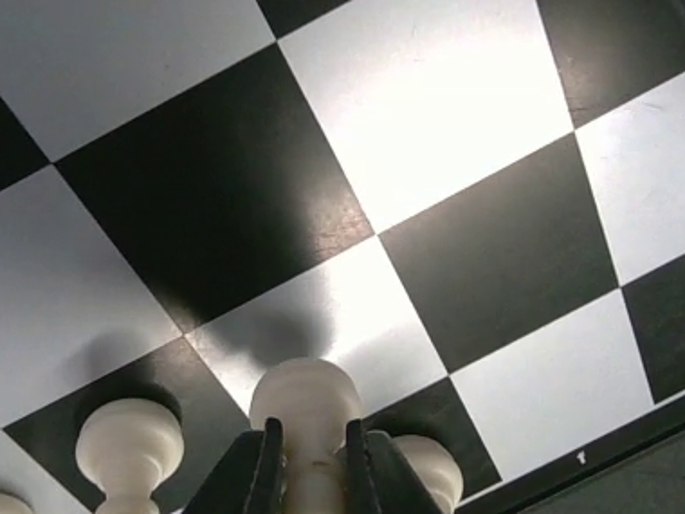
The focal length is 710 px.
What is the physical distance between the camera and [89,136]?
8.4 cm

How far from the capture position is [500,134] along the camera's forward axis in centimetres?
9.7

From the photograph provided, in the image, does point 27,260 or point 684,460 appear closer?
point 27,260

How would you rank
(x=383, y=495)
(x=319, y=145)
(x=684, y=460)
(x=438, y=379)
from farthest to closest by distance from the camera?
(x=684, y=460) → (x=438, y=379) → (x=319, y=145) → (x=383, y=495)

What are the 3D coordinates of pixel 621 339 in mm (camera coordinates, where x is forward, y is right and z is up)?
(124, 48, -14)

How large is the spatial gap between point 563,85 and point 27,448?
95 millimetres

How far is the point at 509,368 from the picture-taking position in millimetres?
122

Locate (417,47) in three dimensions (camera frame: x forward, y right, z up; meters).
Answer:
(0.088, 0.009, 0.026)

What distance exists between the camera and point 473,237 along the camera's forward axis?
0.346ft

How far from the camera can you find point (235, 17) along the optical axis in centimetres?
8.1

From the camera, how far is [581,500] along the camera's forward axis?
171 mm

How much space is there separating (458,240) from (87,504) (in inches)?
2.91

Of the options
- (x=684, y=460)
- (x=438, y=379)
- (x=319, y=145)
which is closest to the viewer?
(x=319, y=145)

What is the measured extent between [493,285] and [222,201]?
0.147 ft

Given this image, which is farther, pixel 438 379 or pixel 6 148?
pixel 438 379

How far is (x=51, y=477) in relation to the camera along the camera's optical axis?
0.366ft

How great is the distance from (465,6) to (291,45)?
22mm

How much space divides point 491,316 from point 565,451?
40 millimetres

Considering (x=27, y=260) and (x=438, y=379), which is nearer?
(x=27, y=260)

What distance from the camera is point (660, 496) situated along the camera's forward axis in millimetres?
178

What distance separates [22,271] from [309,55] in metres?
0.047

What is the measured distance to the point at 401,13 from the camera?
8.5 centimetres

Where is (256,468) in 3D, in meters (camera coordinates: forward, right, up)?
(0.078, -0.009, -0.023)
